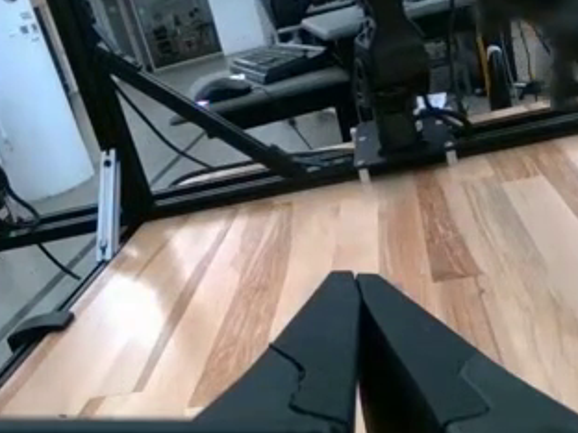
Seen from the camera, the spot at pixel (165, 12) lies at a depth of 4608 millimetres.
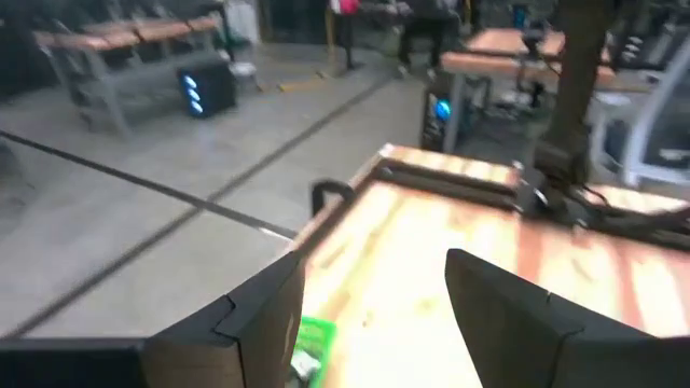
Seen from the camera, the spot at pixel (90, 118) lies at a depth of 3503 millimetres.
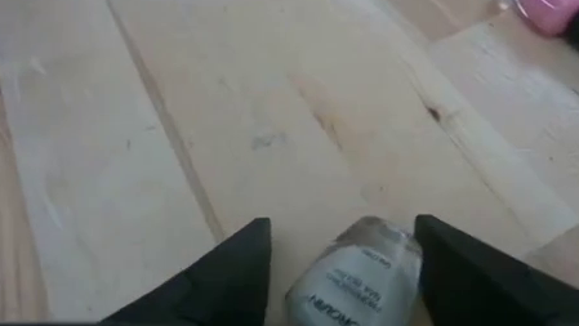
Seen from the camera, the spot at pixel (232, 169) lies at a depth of 129 millimetres.
